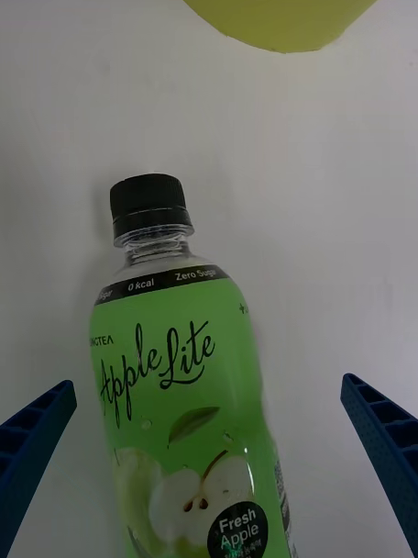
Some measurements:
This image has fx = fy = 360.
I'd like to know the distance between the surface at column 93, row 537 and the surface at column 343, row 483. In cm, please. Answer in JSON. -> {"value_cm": 12.9}
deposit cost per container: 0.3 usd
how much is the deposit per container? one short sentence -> the deposit is 0.3 usd per container.
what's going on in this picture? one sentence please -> a green apple lite drink bottle with a black cap lies on a pale surface between two blue gripper fingers, with part of a yellow-green object at the top edge.
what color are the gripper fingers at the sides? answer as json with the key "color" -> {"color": "blue"}
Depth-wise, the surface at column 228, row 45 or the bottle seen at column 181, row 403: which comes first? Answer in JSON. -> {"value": "bottle seen at column 181, row 403"}
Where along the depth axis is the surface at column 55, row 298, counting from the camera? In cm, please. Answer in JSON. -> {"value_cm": 16.0}
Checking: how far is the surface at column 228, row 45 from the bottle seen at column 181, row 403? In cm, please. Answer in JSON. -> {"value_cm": 20.0}
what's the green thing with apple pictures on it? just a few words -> a bottle of apple drink
